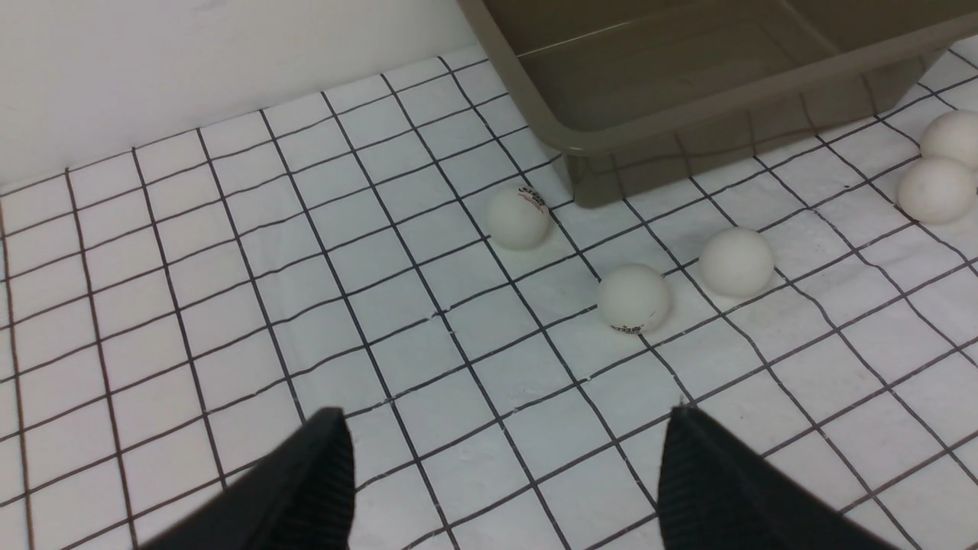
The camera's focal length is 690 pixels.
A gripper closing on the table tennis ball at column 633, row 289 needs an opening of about 41 mm.
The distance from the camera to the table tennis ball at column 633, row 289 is 379 mm.
